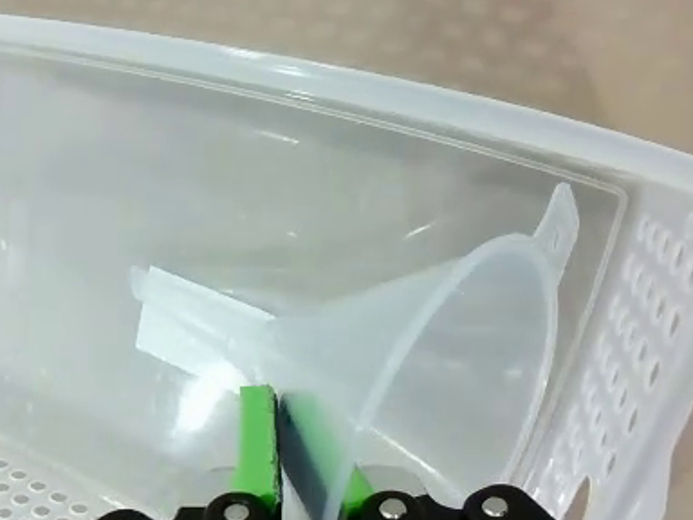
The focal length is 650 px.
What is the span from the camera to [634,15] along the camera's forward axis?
0.174 metres

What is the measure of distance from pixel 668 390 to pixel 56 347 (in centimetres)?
23.8

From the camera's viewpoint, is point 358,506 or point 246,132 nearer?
point 358,506

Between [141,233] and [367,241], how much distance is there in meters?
0.087

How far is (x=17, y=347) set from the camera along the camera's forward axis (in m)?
0.270

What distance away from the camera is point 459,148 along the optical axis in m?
0.199

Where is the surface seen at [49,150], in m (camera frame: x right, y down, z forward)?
(-0.118, -0.045, 0.242)

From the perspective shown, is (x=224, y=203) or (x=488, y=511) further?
(x=224, y=203)

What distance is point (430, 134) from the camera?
0.658 feet

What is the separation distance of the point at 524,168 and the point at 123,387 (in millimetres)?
179

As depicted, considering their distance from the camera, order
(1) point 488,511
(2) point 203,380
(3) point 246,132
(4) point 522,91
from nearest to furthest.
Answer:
(1) point 488,511
(4) point 522,91
(3) point 246,132
(2) point 203,380

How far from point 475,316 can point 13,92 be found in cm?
20.1

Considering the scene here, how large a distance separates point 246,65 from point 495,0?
0.089m

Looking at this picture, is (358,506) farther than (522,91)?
No

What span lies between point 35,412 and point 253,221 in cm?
15.1

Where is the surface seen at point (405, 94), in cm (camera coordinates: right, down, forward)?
(1.3, -3.4, 13.4)

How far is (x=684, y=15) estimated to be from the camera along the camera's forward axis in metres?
0.170

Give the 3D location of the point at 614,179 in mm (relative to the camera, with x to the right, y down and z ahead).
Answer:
(81, -24, 185)

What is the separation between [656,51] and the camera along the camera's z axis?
0.175 metres

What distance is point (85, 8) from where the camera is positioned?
0.223m

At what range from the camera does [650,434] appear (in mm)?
130

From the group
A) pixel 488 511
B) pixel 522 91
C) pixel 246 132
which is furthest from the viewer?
pixel 246 132

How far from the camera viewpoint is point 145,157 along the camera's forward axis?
230mm
